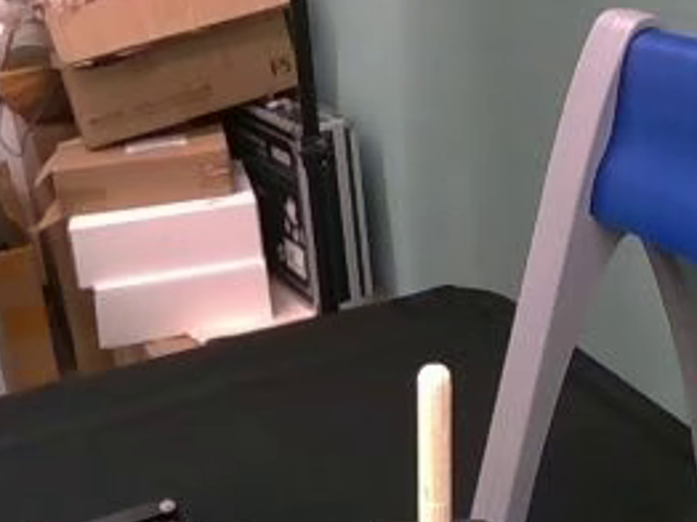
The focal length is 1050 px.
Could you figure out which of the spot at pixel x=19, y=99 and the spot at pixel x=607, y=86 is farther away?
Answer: spot at pixel x=19, y=99
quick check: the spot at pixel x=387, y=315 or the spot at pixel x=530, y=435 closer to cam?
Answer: spot at pixel x=530, y=435
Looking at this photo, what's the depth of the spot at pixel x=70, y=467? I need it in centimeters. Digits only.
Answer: 63.8
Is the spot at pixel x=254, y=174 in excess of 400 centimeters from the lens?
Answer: No.
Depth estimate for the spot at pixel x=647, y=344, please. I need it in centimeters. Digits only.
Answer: 112.9
